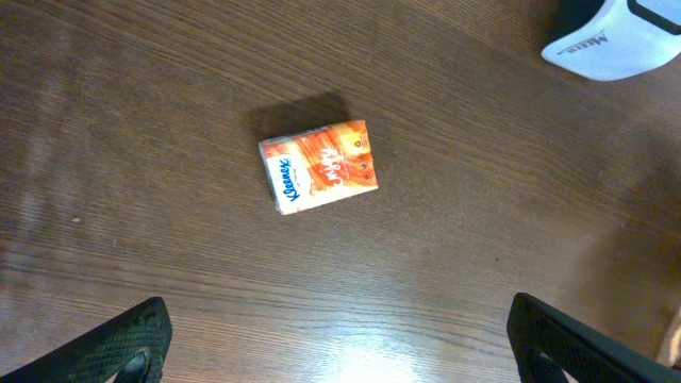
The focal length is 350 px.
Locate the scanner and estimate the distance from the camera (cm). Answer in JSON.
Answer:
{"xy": [611, 38], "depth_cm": 26.2}

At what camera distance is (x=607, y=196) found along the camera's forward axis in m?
0.356

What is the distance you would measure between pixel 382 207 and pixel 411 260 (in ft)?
0.185

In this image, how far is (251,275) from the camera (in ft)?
0.886

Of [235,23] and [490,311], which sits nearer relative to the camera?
[235,23]

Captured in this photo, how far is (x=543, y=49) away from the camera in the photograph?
29.5cm

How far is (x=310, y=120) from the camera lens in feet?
0.865

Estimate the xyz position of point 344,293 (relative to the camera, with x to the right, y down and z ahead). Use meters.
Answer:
(0.003, 0.086, 0.293)

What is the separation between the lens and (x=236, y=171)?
0.255 meters

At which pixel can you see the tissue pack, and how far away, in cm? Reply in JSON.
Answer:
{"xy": [318, 168], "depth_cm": 24.1}

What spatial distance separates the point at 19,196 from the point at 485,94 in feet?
1.162

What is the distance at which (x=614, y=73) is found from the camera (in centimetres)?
30.4

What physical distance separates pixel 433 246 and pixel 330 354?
131 mm

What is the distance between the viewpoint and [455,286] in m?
0.323

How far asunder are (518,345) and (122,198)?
0.249 m

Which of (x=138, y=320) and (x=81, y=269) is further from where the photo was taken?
(x=81, y=269)

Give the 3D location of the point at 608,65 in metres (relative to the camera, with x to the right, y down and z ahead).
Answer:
(0.229, -0.109, 0.293)

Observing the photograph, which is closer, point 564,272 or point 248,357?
point 248,357

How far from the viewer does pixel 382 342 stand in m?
0.311
